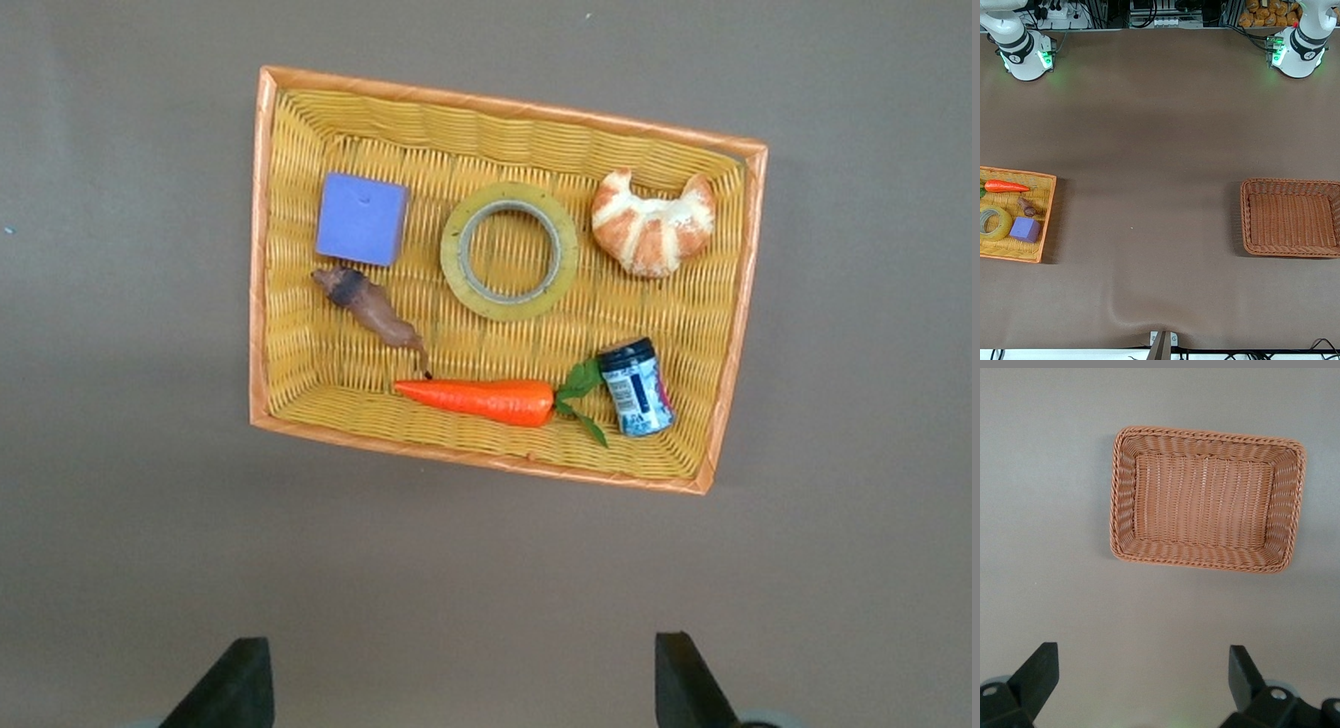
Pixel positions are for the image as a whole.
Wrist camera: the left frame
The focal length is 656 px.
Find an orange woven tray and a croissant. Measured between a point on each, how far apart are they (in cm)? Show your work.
Orange woven tray: at (505, 442), depth ≈ 56.5 cm
Croissant: at (652, 221), depth ≈ 52.0 cm
Offset across the image ≈ 21.4 cm
Depth offset = 56.5 − 52.0 = 4.5 cm
Total distance = √(offset across the image² + depth offset²) = √(21.4² + 4.5²) = 21.9 cm
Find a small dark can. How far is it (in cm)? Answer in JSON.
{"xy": [639, 385], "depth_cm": 54.8}
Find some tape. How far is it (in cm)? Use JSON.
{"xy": [509, 251], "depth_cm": 57.5}
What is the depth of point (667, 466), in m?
0.564
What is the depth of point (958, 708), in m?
0.650
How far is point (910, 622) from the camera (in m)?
0.634
